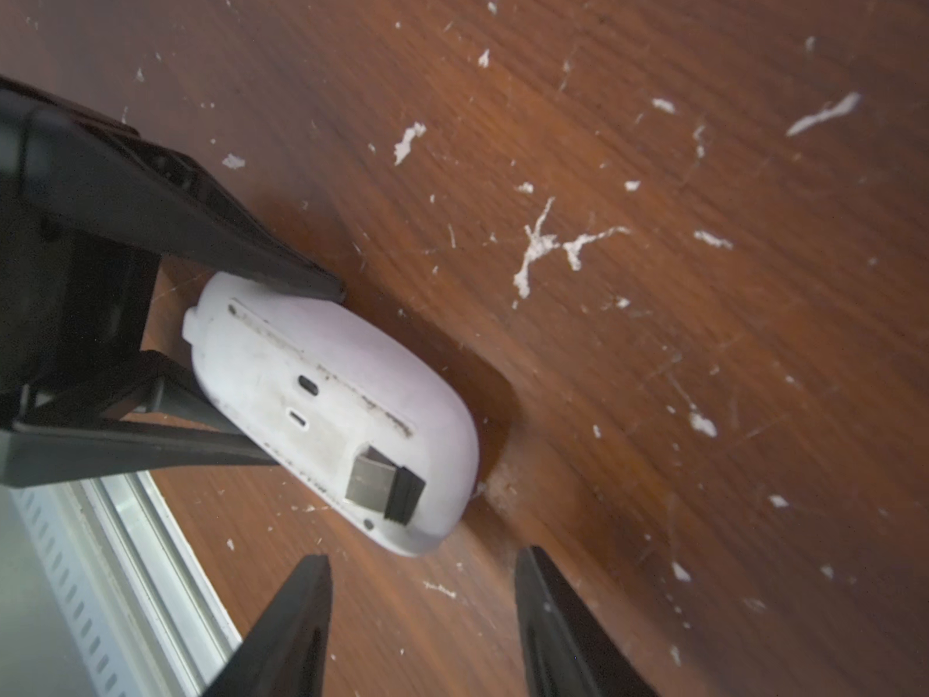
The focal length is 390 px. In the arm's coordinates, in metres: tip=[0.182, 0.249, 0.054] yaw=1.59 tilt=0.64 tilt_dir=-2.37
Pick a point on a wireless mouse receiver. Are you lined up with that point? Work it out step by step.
Wireless mouse receiver: at (382, 483)
Spot straight below the gripper: (438, 540)
Gap right in the picture ≈ -0.013 m
Gap up in the picture ≈ 0.017 m
Picture right, in the arm's axes = (cos(yaw), sin(yaw)) = (cos(1.59), sin(1.59)) = (-0.019, 1.000)
Picture up, in the arm's axes = (-sin(yaw), cos(yaw)) = (-1.000, -0.019)
Move = gap right * picture right + gap up * picture up = -0.013 * (-0.019, 1.000) + 0.017 * (-1.000, -0.019) = (-0.017, -0.013) m
Goal = tip + move = (0.182, 0.249) + (-0.017, -0.013) = (0.165, 0.236) m
Length of the move = sqrt((-0.017)^2 + (-0.013)^2) = 0.021 m
Lined up (within 0.02 m)? 0.021 >= 0.02, so no
